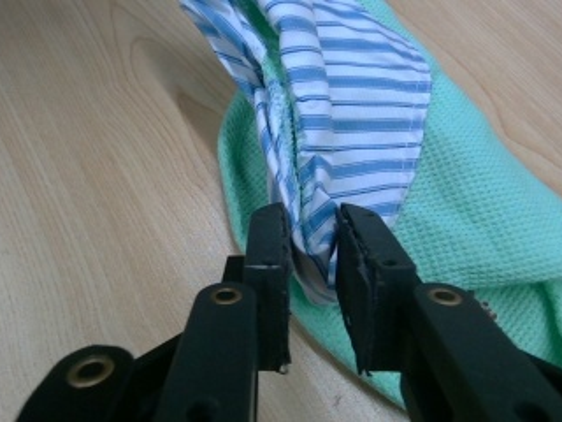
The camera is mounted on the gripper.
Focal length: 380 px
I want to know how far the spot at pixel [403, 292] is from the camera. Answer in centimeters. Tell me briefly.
The z-distance from the camera to the spot at pixel [403, 292] is 7.3 centimeters.
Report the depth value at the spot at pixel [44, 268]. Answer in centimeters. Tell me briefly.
The spot at pixel [44, 268] sits 14.2 centimeters from the camera.
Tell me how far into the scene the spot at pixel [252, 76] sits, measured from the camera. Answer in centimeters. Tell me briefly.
Relative to the camera, the spot at pixel [252, 76] sits at a depth of 12.1 centimeters.
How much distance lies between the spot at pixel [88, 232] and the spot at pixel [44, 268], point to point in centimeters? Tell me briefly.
Going straight from the spot at pixel [88, 232] to the spot at pixel [44, 268] covers 2.0 centimeters.
